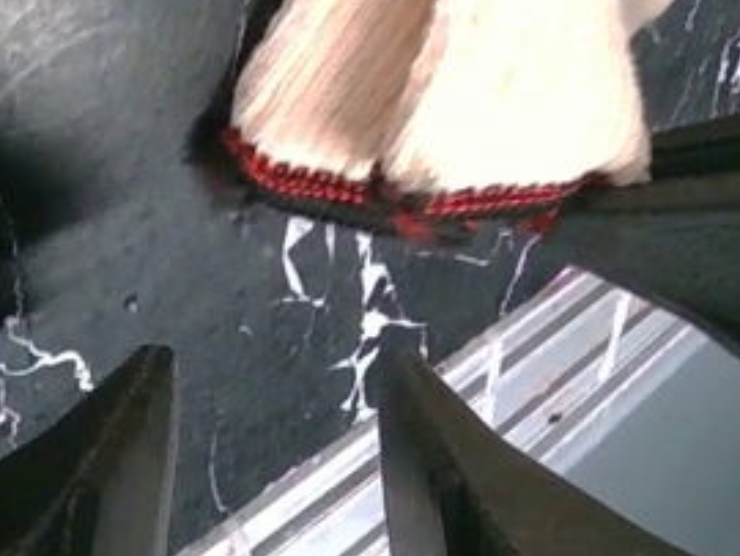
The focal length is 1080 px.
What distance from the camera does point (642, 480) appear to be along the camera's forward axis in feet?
1.512

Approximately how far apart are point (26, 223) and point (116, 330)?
30 mm

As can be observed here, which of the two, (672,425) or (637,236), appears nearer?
(637,236)

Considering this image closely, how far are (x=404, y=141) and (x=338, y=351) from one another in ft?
0.255

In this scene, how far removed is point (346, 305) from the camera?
0.715 feet

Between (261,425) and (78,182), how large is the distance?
0.274 feet

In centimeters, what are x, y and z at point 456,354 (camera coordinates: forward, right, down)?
(27.1, 2.1, 1.9)

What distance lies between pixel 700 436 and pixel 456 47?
1.266 ft

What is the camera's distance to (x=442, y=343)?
0.260 metres

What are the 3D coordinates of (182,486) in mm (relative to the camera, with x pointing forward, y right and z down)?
(204, -36, 40)

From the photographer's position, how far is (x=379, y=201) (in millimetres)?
163

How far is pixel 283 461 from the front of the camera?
22.9 centimetres

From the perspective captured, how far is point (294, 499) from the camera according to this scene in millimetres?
242

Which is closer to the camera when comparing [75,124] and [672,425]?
[75,124]

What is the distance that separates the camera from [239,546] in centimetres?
23.3

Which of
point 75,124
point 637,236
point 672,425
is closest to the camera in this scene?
point 75,124

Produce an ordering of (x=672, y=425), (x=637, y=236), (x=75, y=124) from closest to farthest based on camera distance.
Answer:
(x=75, y=124) → (x=637, y=236) → (x=672, y=425)

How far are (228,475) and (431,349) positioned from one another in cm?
6.4

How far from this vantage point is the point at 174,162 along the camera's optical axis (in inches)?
6.30

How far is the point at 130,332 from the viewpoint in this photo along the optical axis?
0.561ft

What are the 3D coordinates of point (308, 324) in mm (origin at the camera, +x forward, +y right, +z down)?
(210, -12, 9)

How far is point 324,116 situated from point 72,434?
7.0 centimetres

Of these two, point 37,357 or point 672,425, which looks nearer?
point 37,357
